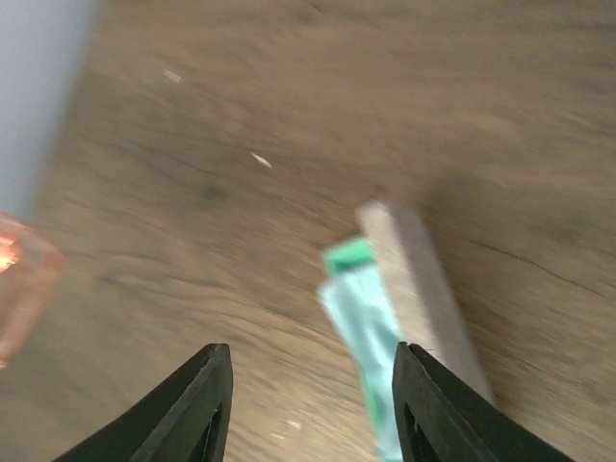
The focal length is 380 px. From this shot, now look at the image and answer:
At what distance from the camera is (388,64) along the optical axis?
313 mm

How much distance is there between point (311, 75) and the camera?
1.144ft

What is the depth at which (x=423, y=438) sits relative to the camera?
0.08 meters

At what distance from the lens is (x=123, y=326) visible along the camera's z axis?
0.41 m

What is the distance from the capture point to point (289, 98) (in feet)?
1.17

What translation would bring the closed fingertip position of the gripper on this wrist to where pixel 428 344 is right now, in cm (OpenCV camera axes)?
(6.1, 2.4, 9.7)

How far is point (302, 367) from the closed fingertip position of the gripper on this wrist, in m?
0.22

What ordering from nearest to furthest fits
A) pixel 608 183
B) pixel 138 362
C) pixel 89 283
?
pixel 608 183 < pixel 138 362 < pixel 89 283

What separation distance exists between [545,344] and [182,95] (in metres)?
0.42

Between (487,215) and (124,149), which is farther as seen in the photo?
(124,149)

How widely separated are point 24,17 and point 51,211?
0.28 m

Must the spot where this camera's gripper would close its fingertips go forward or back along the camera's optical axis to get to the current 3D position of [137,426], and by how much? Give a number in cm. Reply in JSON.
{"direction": "back", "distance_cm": 3.8}

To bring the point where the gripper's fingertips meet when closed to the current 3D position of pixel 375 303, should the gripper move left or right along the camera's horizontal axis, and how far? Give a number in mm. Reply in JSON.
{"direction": "right", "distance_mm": 49}

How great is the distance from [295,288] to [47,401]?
14.71 inches

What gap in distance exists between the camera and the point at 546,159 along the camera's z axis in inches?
9.73

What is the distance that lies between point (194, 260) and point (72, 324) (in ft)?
0.69

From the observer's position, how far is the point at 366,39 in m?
0.33

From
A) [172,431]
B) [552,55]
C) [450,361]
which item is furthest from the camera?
[552,55]

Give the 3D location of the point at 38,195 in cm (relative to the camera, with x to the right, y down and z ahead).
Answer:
(-39.4, -5.1, 54.6)

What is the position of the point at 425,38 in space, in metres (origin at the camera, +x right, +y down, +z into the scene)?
(0.097, -0.155, 0.301)

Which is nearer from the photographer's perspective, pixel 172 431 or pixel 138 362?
pixel 172 431

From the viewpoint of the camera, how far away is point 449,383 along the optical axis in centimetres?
7.1

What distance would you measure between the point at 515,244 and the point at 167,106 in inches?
15.34

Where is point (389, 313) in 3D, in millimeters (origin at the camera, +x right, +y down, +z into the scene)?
(60, 59, 269)

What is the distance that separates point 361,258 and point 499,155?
0.12 metres

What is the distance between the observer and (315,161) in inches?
13.04

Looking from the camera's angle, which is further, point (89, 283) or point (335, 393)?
point (89, 283)
